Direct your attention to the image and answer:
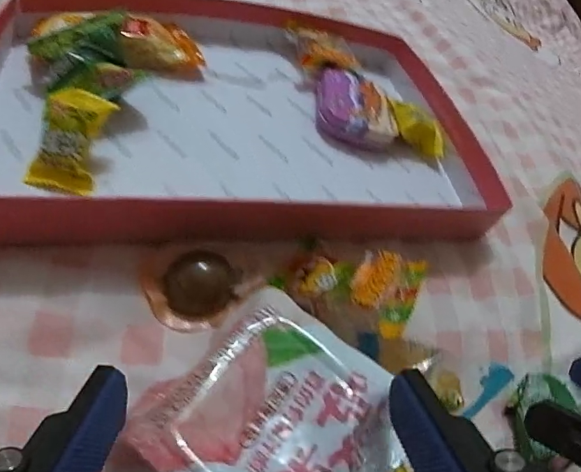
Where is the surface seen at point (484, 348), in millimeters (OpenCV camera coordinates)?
(99, 55, 195)

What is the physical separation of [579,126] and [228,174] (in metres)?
0.56

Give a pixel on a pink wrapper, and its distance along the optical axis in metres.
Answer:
(197, 286), 0.157 metres

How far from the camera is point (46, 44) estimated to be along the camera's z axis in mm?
183

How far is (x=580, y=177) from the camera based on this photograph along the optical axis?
37.7 centimetres

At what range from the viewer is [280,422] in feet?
0.37

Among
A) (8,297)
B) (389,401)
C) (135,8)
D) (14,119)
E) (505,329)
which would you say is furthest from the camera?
(135,8)

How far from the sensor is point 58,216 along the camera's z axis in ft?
0.44

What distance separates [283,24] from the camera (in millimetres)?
276

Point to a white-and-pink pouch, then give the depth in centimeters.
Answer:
(273, 453), 10.6 centimeters

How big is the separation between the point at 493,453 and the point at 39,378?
0.14 meters

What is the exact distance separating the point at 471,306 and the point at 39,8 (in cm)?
30.8

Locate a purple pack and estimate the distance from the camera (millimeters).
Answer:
(346, 105), 239 millimeters

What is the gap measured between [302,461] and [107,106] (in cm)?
15.7

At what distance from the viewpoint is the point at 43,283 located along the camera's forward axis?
0.14 m

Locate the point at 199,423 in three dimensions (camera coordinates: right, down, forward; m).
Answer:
(-0.024, 0.051, 0.107)

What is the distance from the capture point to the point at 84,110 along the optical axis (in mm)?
159

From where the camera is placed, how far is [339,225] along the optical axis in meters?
0.18

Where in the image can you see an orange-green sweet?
(378, 283)

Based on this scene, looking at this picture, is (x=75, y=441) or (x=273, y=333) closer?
(x=75, y=441)

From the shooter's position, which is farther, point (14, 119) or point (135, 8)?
point (135, 8)

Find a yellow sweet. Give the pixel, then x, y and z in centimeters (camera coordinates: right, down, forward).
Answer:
(420, 128), at (8.1, -6.7, 25.2)
